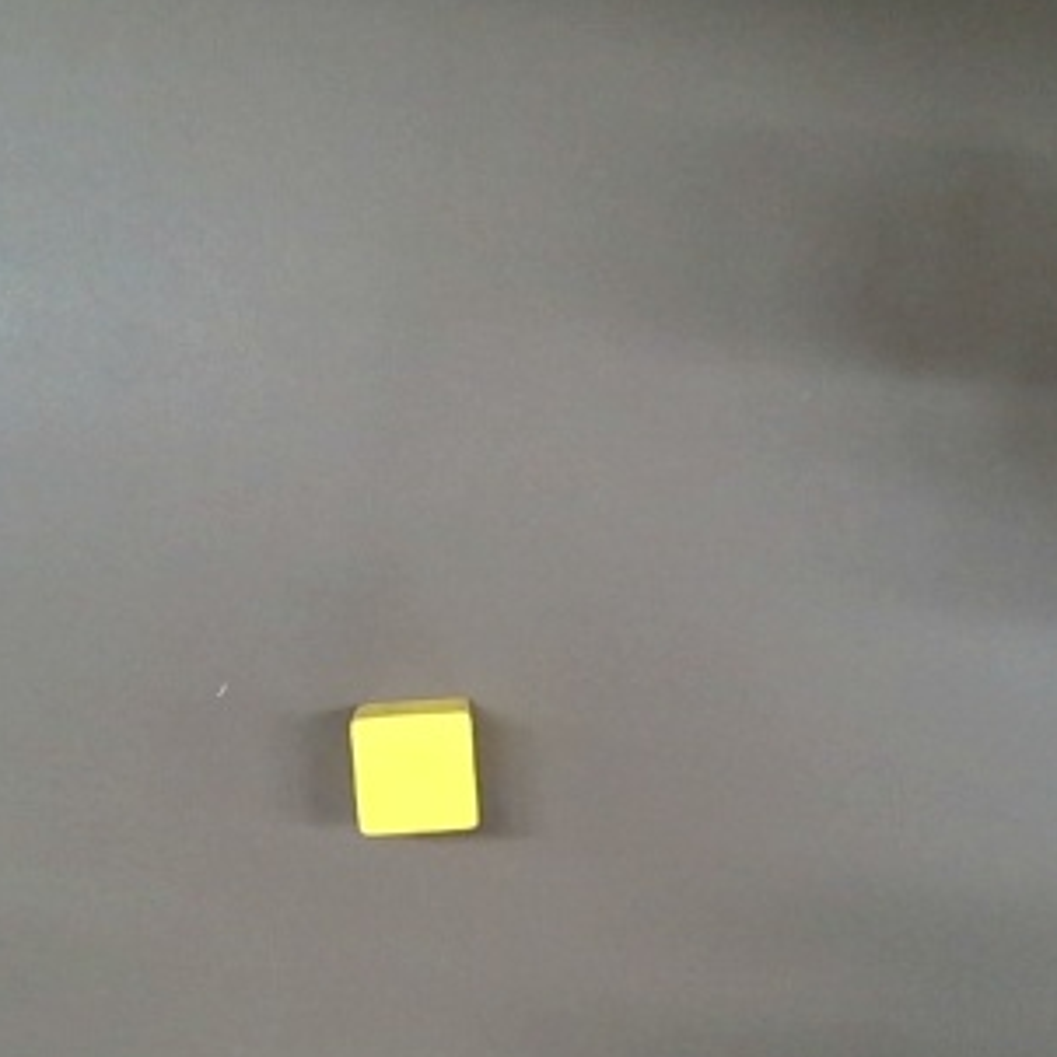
true width of the yellow block: 5.3 cm.
